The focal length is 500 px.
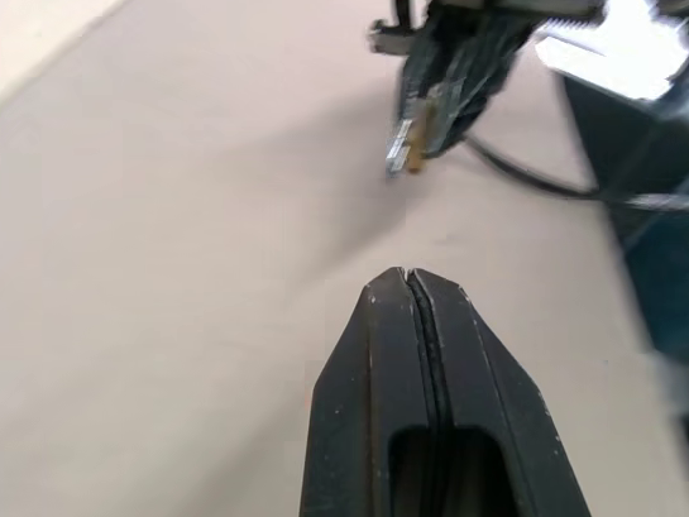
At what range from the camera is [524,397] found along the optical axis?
65 mm

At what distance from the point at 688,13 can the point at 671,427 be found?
0.950 feet

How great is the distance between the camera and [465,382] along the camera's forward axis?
0.065 metres

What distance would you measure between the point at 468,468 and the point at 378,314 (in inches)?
0.97

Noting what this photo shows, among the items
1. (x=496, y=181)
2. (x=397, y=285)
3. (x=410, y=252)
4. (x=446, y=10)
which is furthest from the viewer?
(x=496, y=181)

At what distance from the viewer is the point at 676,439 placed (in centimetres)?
23.1

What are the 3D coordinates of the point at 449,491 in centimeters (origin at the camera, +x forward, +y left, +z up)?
(6.4, -1.4, -3.0)

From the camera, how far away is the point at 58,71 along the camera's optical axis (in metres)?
0.324

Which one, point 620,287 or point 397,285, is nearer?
point 397,285

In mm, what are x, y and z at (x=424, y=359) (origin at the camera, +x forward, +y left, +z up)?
(68, -11, -14)

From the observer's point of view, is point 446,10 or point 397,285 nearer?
point 397,285

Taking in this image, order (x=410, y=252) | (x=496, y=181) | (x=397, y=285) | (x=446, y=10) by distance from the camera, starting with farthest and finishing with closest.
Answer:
(x=496, y=181) → (x=410, y=252) → (x=446, y=10) → (x=397, y=285)

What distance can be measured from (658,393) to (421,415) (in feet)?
0.813

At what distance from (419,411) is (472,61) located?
0.189 m

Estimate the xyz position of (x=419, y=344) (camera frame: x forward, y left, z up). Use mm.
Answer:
(70, -11, -12)

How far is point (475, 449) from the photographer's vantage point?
6.1 cm

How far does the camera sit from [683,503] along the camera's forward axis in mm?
209

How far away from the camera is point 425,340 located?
0.072 m

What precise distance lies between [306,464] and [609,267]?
0.300m

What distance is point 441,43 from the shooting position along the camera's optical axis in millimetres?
224

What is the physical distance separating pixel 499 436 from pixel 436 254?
0.224m

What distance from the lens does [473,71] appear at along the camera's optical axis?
0.213 metres

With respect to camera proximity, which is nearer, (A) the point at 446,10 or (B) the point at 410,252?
(A) the point at 446,10
